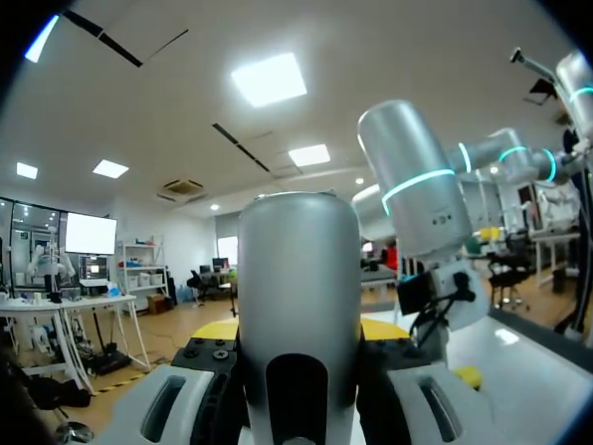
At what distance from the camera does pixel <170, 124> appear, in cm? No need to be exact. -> approximately 203 cm
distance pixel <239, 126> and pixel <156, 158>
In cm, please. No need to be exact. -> approximately 145 cm
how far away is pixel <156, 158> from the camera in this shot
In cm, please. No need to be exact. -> approximately 262 cm
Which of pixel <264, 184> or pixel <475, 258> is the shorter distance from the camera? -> pixel <475, 258>
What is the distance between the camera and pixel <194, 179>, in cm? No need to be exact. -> approximately 368 cm
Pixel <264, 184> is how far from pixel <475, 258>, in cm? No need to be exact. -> approximately 393 cm
